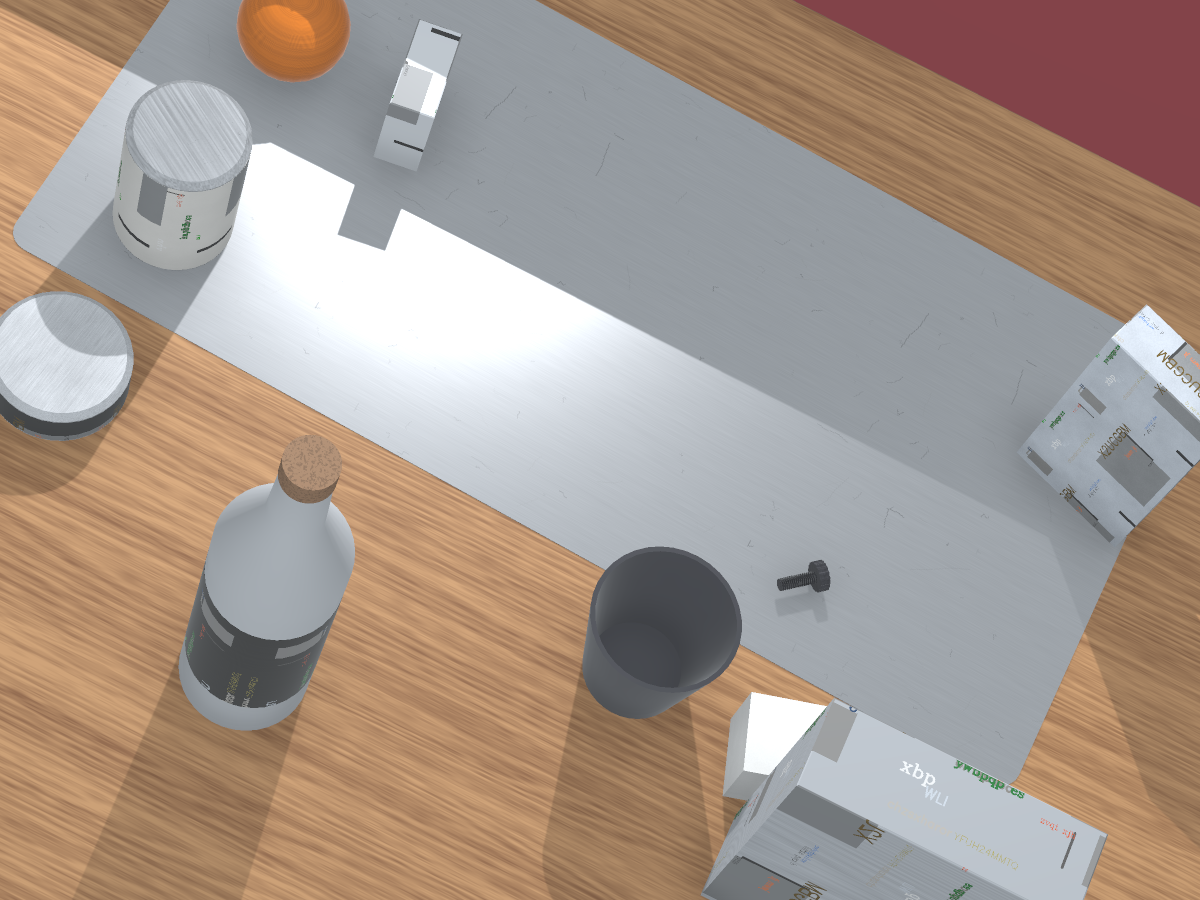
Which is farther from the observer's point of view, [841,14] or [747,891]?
[841,14]

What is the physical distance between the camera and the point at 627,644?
1880 millimetres

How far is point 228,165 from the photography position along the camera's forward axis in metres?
1.83

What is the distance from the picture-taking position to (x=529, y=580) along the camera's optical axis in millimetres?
1887

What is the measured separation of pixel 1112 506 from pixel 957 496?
0.315 ft

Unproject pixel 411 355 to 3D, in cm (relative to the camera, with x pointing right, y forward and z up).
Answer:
(-11.6, 193.0, 5.8)

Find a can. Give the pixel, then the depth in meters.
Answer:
(181,174), 1.822 meters

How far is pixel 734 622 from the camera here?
5.952 feet

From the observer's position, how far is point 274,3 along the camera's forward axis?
1937 millimetres

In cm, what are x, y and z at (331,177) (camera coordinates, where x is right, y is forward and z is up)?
(-16.8, 196.8, 17.0)

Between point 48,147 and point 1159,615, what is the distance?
748mm

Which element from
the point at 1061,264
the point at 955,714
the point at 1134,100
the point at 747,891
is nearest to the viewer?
the point at 747,891

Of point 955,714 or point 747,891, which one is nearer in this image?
point 747,891

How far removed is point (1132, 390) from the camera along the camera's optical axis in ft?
6.11

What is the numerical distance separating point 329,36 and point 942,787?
2.049ft

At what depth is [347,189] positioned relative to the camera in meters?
1.97

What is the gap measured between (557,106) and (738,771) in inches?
18.31

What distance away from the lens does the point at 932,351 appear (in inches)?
79.15
